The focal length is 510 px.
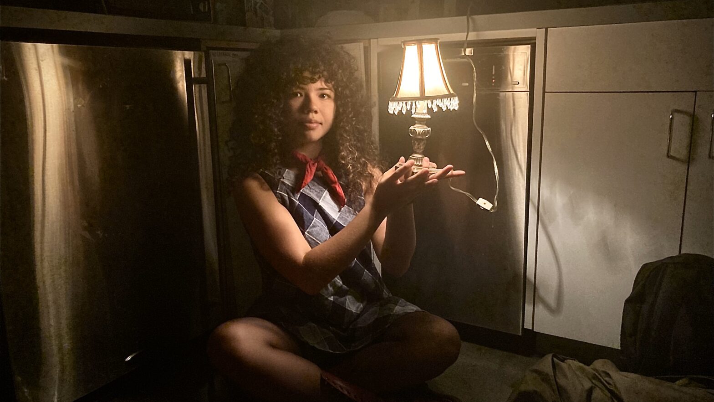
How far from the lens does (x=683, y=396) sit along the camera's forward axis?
38.8 inches

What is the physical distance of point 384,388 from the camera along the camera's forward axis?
1.10m

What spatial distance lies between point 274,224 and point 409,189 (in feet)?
0.96

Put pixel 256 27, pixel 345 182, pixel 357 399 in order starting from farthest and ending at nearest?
1. pixel 256 27
2. pixel 345 182
3. pixel 357 399

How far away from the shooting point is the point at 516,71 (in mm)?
1251

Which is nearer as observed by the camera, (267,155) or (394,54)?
(267,155)

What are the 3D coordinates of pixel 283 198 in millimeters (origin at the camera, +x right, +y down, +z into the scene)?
(-157, -5, 1099)

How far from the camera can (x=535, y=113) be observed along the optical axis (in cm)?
126

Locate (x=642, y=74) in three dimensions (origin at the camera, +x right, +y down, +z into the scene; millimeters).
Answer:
(638, -282, 1142)

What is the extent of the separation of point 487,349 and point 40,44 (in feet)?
4.28

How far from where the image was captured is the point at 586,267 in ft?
4.25

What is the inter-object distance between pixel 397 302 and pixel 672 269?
0.60 m

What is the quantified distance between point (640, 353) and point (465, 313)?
0.47m

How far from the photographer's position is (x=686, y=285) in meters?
1.06

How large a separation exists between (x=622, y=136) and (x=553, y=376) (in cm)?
57

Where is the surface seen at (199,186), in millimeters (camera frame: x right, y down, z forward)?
(-431, -39, 1393)

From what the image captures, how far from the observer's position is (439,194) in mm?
1422

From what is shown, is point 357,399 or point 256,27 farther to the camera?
point 256,27

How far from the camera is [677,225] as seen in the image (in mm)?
1176

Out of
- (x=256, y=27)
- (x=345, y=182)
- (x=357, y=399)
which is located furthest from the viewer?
(x=256, y=27)

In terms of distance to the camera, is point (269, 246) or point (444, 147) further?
point (444, 147)

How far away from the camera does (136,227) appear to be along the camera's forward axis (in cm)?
124

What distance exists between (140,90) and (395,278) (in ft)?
2.85
